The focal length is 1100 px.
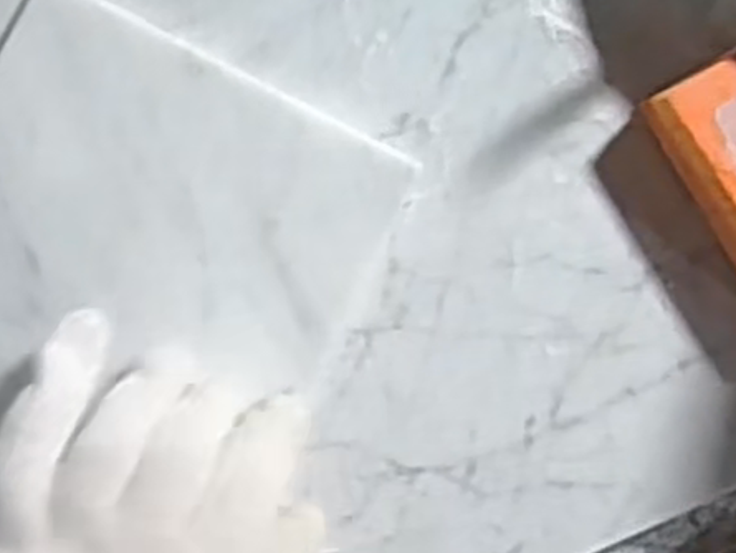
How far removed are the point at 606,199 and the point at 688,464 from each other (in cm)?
10.2

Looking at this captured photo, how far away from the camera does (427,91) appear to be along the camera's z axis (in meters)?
0.40

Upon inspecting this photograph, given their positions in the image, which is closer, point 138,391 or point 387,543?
point 138,391

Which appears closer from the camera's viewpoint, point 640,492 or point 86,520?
point 86,520

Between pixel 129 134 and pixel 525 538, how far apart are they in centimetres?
20.0

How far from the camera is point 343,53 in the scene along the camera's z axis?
0.40 meters

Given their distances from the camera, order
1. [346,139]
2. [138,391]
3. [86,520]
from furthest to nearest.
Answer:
[346,139]
[138,391]
[86,520]

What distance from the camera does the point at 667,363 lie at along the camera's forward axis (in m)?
0.42

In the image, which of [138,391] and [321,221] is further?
[321,221]

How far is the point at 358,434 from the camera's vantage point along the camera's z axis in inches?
15.57

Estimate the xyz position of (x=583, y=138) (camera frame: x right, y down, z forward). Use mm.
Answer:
(78, -51, 411)

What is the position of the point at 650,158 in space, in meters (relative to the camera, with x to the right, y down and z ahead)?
(0.103, -0.044, 0.415)

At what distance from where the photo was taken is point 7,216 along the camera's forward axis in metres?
0.37

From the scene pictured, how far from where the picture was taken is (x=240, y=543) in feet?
1.07

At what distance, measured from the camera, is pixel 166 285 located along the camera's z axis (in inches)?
14.85

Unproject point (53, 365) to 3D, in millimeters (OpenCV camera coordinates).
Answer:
(-99, 28, 341)

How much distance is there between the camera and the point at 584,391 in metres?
0.41

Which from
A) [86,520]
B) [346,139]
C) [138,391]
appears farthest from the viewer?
[346,139]

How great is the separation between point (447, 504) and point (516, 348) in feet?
0.20

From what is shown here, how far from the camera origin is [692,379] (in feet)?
1.38

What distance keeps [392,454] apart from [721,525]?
13.2 cm

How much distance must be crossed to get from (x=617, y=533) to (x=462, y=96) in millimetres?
168

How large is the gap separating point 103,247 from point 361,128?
103mm
